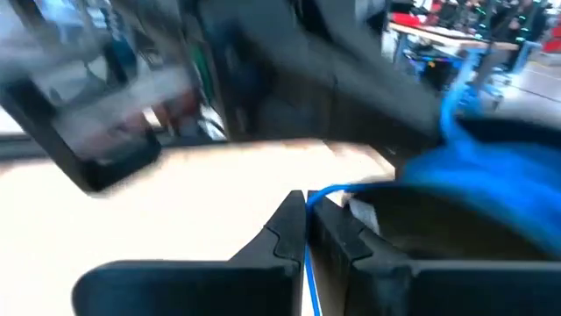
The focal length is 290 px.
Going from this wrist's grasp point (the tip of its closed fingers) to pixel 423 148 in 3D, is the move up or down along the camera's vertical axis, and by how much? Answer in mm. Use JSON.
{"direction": "up", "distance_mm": 21}

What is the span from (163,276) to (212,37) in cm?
7.8

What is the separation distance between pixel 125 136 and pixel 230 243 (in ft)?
0.888

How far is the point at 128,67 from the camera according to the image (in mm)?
97

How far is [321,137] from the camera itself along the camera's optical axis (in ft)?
0.360

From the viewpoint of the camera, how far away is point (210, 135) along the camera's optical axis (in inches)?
20.66

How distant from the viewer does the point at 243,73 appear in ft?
0.339

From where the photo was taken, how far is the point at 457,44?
8.239ft

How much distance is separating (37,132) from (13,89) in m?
0.012

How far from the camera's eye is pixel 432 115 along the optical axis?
85 millimetres

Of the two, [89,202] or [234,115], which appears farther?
[89,202]

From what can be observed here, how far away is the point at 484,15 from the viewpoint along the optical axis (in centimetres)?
275.8

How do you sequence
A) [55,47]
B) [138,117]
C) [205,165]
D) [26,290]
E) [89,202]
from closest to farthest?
[55,47] < [138,117] < [26,290] < [89,202] < [205,165]

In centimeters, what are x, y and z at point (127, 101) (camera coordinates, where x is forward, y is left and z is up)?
(9.7, 5.2, 1.9)

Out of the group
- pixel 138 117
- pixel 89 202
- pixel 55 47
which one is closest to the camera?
pixel 55 47

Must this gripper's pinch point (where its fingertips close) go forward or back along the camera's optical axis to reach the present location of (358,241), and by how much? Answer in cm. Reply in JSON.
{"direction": "back", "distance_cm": 4.3}

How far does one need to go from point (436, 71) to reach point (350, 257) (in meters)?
3.280

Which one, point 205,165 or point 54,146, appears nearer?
point 54,146

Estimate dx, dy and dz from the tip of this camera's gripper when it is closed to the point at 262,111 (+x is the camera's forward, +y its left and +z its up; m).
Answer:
(0.009, 0.018, 0.036)

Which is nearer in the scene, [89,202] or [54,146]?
[54,146]

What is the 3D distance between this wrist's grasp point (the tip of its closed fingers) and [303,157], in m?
0.423

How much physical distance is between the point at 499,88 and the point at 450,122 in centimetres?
405.3

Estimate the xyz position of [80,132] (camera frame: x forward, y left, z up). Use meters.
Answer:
(0.089, 0.063, 0.007)

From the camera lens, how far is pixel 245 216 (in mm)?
389

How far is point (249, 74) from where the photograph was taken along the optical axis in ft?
0.343

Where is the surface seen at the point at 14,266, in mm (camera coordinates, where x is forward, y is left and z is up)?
(293, 276, -116)

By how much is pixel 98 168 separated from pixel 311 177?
400 millimetres
